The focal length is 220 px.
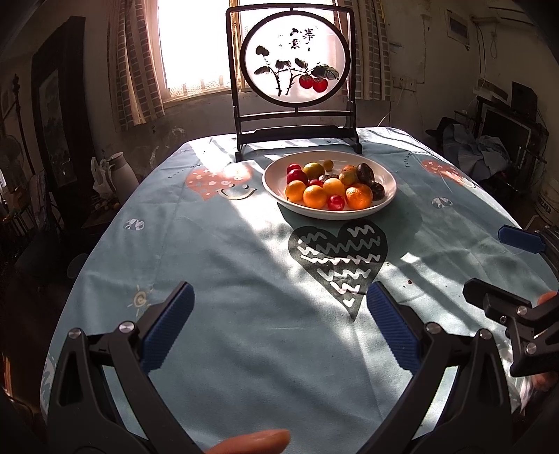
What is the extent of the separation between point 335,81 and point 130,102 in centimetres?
99.8

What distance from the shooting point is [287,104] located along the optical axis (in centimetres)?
55.1

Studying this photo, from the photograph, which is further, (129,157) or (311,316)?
(129,157)

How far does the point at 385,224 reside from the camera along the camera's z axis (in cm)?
32.0

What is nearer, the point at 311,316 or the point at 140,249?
the point at 311,316

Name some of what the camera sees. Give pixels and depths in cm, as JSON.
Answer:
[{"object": "light-blue tablecloth", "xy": [224, 265], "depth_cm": 27.5}, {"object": "white jug", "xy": [121, 173], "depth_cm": 79.1}, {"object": "white plate", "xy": [386, 179], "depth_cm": 38.9}]

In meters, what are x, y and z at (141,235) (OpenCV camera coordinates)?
(-0.244, 0.026, 0.321)

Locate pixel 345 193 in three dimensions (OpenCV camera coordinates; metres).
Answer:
(0.109, -0.047, 0.344)

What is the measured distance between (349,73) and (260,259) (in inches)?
22.82

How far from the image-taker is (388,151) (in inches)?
21.83

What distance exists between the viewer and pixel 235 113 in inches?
20.69

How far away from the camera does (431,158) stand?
19.80 inches

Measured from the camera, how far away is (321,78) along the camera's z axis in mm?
489

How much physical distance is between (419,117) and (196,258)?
1.533m

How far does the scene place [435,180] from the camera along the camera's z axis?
1.339ft

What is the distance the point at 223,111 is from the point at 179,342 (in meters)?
1.182

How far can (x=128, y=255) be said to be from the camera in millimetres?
286

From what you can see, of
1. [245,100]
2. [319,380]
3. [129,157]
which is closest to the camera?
[319,380]
